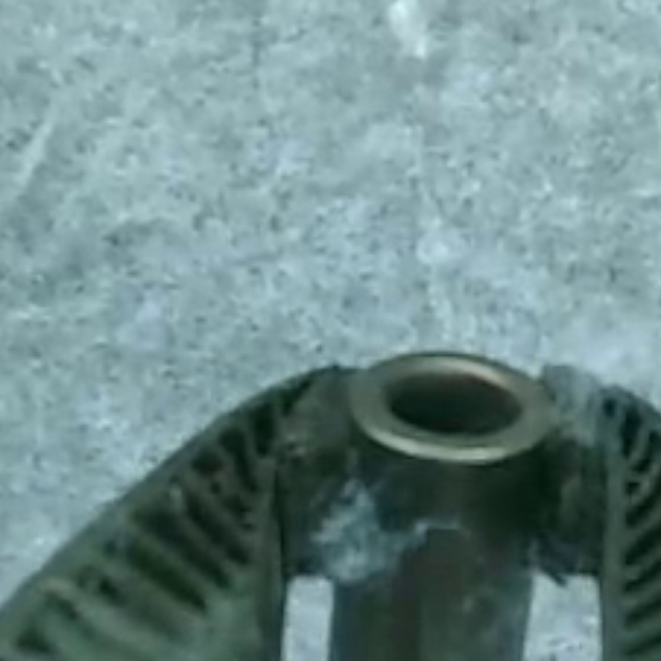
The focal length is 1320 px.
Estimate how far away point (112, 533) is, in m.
0.098
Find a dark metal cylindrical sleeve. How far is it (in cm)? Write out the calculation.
Position in the image: (431, 621)
Edge pixels: (344, 560), (531, 575)
Span in the image = sqrt((531 - 344)**2 + (575 - 560)**2) = 188 px
True span ~ 1.6 cm
Distance = focal length * true span / span in the image = 1320 * 1.6 / 188 = 11.2 cm
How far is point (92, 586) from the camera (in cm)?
9.2
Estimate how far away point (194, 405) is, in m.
0.175
